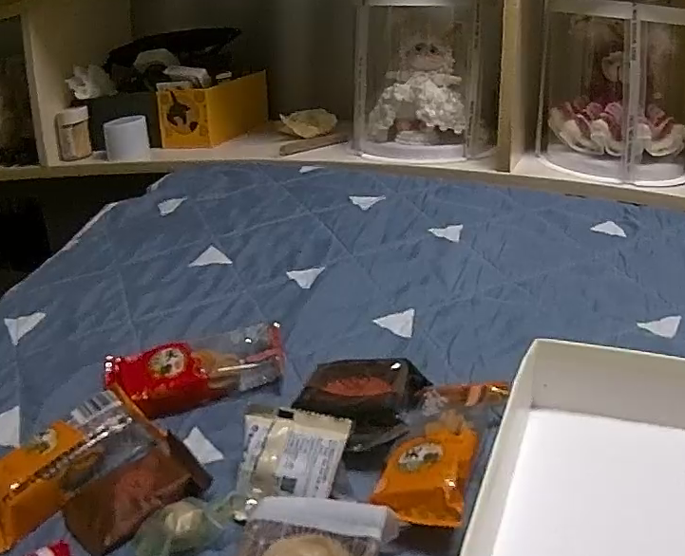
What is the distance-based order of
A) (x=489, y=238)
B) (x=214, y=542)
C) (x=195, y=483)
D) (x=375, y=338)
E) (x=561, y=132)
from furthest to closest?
(x=561, y=132) → (x=489, y=238) → (x=375, y=338) → (x=195, y=483) → (x=214, y=542)

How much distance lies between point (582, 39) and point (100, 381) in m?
0.664

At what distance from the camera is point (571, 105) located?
819 millimetres

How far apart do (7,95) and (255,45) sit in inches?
17.14

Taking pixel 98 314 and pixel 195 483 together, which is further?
pixel 98 314

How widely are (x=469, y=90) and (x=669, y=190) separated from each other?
264 millimetres

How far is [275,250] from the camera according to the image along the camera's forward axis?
665mm

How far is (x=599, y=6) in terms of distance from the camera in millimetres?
717

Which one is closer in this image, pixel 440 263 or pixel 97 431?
pixel 97 431

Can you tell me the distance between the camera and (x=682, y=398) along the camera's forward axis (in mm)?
417

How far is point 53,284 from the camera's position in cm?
62.5

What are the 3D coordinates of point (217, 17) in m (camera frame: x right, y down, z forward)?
(-0.227, -0.466, 1.180)

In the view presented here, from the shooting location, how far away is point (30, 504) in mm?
378

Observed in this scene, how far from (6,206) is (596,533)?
45.00 inches

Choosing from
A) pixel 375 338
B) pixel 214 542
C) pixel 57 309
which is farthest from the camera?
pixel 57 309

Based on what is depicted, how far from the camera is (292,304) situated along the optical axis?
58.1 centimetres

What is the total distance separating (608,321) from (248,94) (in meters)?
0.718

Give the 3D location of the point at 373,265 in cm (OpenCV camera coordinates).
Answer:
(2.8, -1.2, 63.2)

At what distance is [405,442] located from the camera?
40.8 centimetres

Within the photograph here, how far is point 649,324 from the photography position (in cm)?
53.1

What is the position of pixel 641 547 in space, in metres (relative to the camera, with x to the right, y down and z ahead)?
(0.159, 0.141, 0.332)

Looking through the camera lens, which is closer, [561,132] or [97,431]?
[97,431]

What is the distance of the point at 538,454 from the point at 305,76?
0.883m
